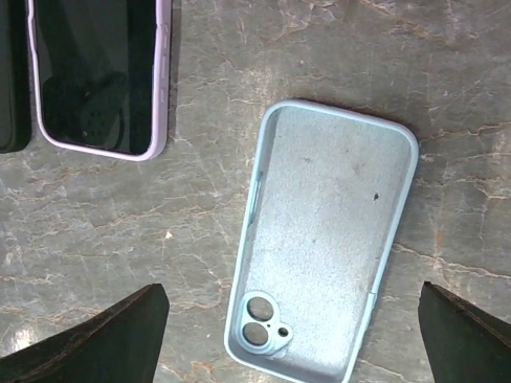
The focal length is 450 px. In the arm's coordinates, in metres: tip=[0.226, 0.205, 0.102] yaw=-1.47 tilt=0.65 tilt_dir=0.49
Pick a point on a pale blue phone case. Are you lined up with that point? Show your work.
Pale blue phone case: pixel (321, 242)
Going straight down, the gripper lands at: (342, 226)
Gap right in the picture ≈ -0.011 m
Gap up in the picture ≈ -0.009 m
Picture right, in the arm's axes = (cos(yaw), sin(yaw)) = (cos(-1.47), sin(-1.47)) = (0.101, -0.995)
Picture up, in the arm's axes = (-sin(yaw), cos(yaw)) = (0.995, 0.101)
Move = gap right × picture right + gap up × picture up = -0.011 × (0.101, -0.995) + (-0.009) × (0.995, 0.101) = (-0.010, 0.010) m
Goal = tip + move = (0.226, 0.205) + (-0.010, 0.010) = (0.216, 0.215) m
Distance to move = √((-0.010)² + 0.010²) = 0.014 m
Lined up (within 0.02 m)? 0.014 < 0.02, so yes
